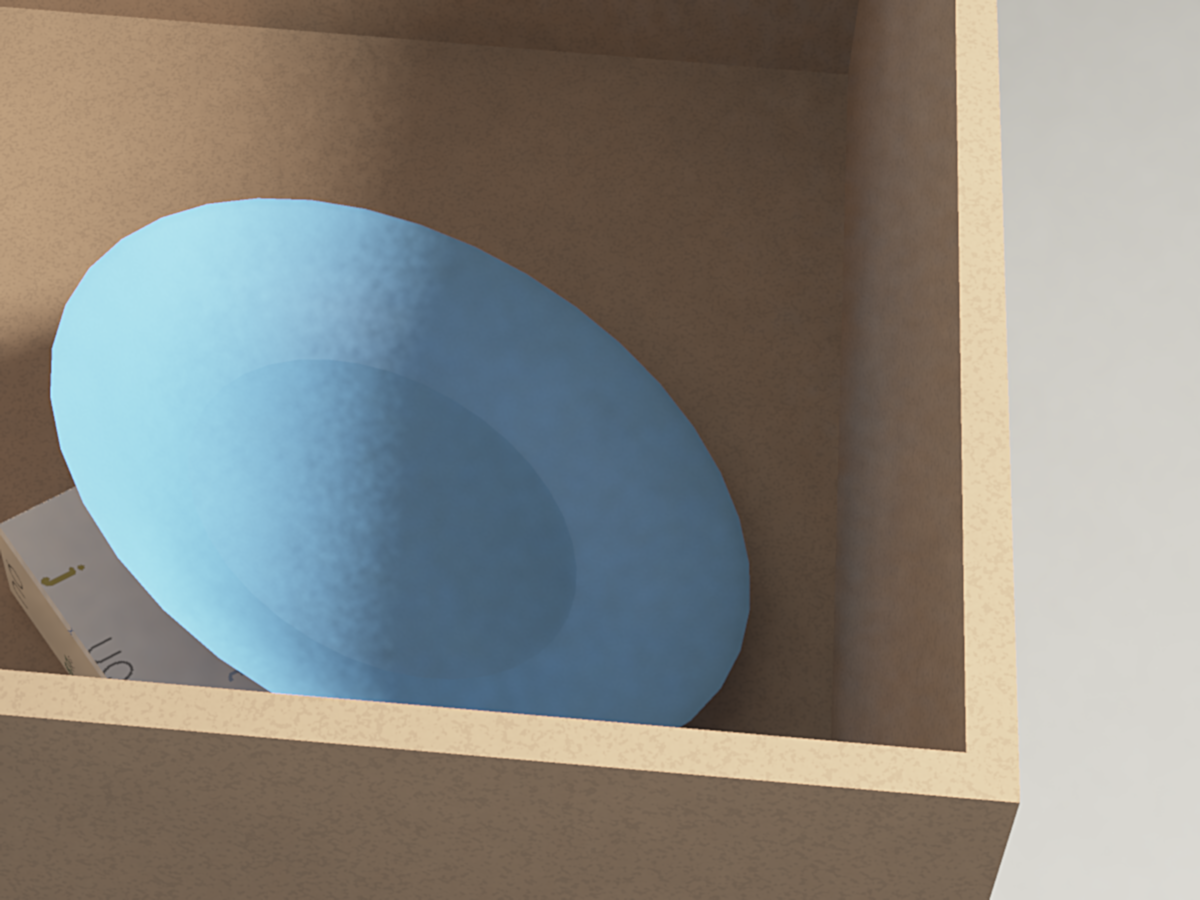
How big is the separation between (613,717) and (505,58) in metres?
0.27

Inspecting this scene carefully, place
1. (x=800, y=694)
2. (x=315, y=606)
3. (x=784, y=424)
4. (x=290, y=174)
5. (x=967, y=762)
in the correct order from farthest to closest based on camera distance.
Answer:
(x=290, y=174), (x=784, y=424), (x=800, y=694), (x=315, y=606), (x=967, y=762)

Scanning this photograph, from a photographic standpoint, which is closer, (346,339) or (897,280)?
(897,280)

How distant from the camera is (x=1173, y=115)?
1.92 meters

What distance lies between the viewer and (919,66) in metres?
0.54

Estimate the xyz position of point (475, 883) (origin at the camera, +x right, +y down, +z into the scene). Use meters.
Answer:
(-0.019, 0.068, 0.396)

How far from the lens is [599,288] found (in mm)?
721

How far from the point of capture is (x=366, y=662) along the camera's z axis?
586 mm

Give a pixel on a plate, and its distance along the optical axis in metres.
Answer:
(395, 470), 0.636 metres

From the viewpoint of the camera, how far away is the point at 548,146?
0.76 m

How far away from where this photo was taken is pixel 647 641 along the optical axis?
0.62m

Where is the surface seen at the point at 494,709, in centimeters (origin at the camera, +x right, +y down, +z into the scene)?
(-2.4, 6.0, 58.6)

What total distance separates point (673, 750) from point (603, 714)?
0.732 ft

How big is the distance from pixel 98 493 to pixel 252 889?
17.6 centimetres

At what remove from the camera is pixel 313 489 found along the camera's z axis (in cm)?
61.8

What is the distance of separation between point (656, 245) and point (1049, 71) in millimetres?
1281

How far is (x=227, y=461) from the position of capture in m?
0.61

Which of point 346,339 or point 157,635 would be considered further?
point 346,339
